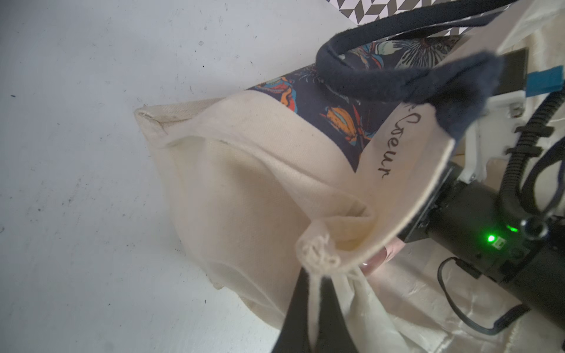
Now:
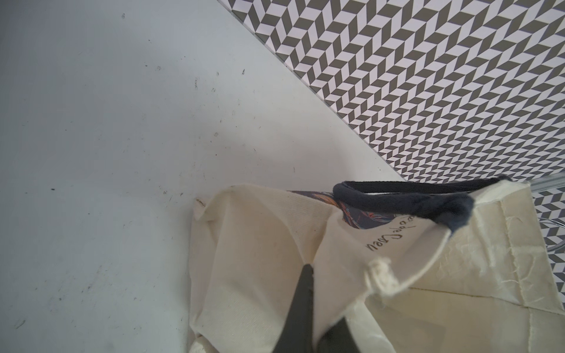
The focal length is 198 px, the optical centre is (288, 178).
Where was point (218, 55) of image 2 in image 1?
out of view
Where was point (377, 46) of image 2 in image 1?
out of view
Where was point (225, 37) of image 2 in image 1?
out of view
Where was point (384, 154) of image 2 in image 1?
hidden
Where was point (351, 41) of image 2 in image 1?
out of view
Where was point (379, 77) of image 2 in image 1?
out of view
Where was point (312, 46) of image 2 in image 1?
out of view
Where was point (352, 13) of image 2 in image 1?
out of view
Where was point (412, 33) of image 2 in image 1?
out of view
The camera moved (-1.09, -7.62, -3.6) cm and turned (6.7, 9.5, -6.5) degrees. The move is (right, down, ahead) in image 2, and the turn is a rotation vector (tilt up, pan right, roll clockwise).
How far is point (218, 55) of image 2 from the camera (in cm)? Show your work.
Same point in image 1: out of view, so can't triangulate
Estimated depth ≈ 33.1 cm
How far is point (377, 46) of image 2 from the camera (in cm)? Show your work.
Same point in image 1: out of view, so can't triangulate
Estimated depth ≈ 38.6 cm
